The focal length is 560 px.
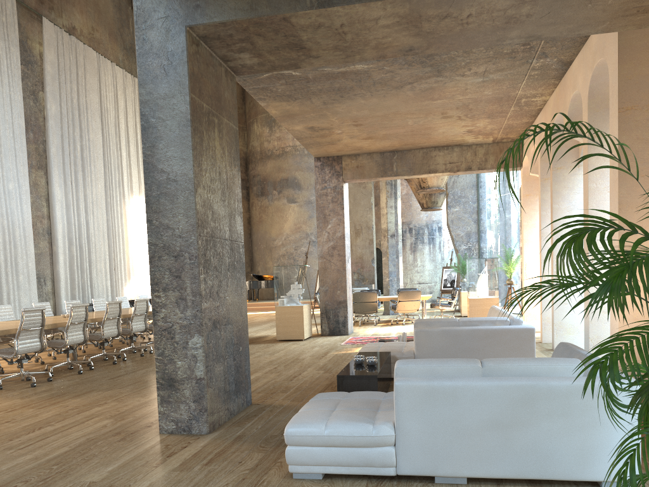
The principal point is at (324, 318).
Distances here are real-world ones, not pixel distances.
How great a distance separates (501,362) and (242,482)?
1.75 metres

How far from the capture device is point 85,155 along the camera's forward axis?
16.8 meters

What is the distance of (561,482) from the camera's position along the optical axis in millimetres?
3266

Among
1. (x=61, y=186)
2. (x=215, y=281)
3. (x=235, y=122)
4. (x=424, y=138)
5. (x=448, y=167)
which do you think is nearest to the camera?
(x=215, y=281)

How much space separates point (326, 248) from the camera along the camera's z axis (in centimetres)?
1208

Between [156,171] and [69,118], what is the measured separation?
45.7ft

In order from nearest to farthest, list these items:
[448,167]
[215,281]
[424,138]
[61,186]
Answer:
[215,281] → [424,138] → [448,167] → [61,186]

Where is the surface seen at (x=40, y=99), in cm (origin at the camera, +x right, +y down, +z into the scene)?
(-778, -599, 1524)

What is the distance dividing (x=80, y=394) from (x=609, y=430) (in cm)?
564

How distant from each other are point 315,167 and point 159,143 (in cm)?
780

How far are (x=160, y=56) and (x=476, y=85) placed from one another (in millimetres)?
4919

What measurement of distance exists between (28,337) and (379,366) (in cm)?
480

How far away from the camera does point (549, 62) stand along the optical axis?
7.02 metres

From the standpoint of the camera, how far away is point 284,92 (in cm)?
777

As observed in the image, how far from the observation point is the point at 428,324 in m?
6.61

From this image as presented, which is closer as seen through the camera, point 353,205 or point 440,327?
point 440,327

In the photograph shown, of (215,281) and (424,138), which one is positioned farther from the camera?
(424,138)

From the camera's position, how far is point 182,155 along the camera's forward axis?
4.46 metres

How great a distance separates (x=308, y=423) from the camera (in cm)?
345

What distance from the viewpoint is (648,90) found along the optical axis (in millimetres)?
5341

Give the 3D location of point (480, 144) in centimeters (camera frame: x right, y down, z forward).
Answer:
(316, -354, 1130)

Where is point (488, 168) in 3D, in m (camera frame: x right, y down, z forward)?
(3.34, -3.05, 11.30)

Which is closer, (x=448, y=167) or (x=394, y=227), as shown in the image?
(x=448, y=167)
